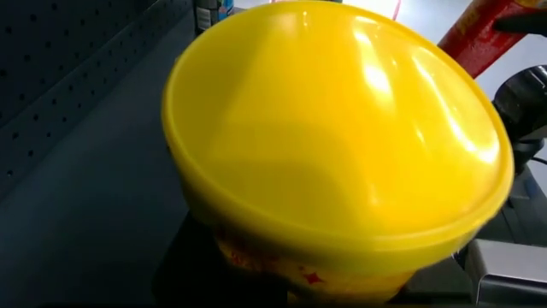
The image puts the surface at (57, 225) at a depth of 9.2 inches.
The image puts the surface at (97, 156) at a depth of 11.1 inches.
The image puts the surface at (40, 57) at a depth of 10.5 inches.
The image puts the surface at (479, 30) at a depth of 11.3 inches.
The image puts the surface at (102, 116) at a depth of 12.6 inches.
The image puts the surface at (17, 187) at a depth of 10.0 inches.
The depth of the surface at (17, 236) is 8.9 inches.
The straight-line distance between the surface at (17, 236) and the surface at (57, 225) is 1.1 inches.
